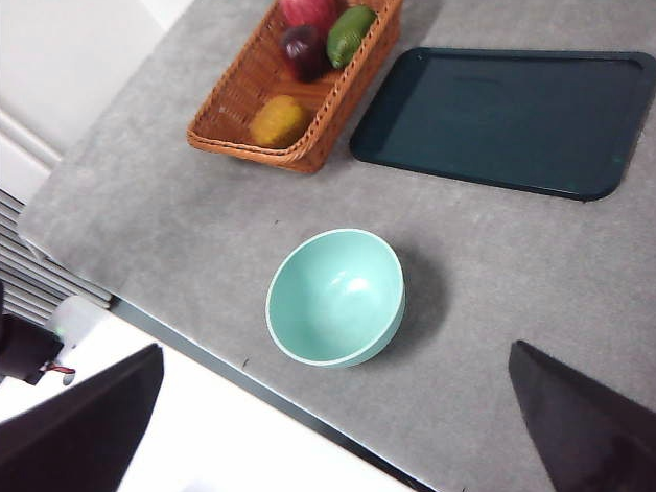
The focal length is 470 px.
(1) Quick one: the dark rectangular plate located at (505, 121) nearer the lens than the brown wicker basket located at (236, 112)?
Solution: Yes
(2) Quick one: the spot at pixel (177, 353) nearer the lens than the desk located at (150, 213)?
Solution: Yes
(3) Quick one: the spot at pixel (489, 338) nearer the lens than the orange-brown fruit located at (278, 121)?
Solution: Yes
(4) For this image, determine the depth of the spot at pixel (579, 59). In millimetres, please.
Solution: 453 millimetres
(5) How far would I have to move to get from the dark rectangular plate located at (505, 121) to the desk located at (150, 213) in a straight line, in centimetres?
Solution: 44.5 centimetres
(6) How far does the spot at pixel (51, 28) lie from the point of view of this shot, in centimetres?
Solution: 131.2 centimetres
